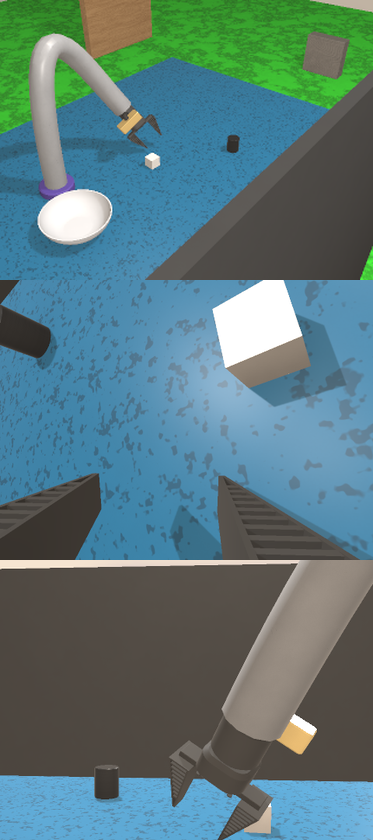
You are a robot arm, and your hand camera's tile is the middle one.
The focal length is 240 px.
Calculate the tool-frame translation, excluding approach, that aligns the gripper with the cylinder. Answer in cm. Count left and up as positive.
[+15.0, +8.9]

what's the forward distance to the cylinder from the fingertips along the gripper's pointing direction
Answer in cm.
13.0

